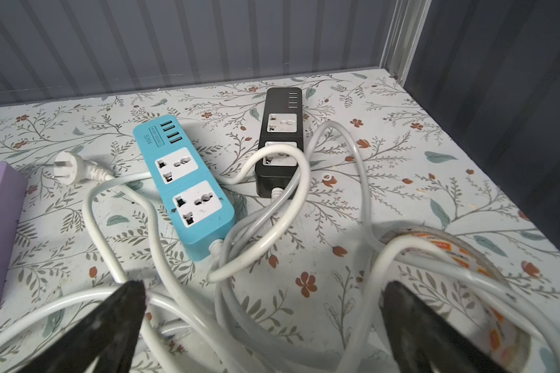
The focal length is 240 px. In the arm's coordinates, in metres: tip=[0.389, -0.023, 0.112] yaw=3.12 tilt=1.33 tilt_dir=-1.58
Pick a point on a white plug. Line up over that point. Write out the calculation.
White plug: at (67, 168)
Spot straight below the gripper: (273, 364)
Error right in the picture ≈ -0.213 m
Error up in the picture ≈ 0.144 m
Picture right, in the arm's axes = (cos(yaw), sin(yaw)) = (cos(3.12), sin(3.12)) = (-1.000, 0.022)
Picture up, in the arm's axes = (-sin(yaw), cos(yaw)) = (-0.022, -1.000)
Move = error right × picture right + error up × picture up = -0.213 × (-1.000, 0.022) + 0.144 × (-0.022, -1.000) = (0.210, -0.149) m
Goal = tip + move = (0.389, -0.023) + (0.210, -0.149) = (0.599, -0.172) m
Length of the move = √(0.210² + (-0.149)²) = 0.257 m
Lined up before moving (within 0.02 m)? 0.257 ≥ 0.02, so no
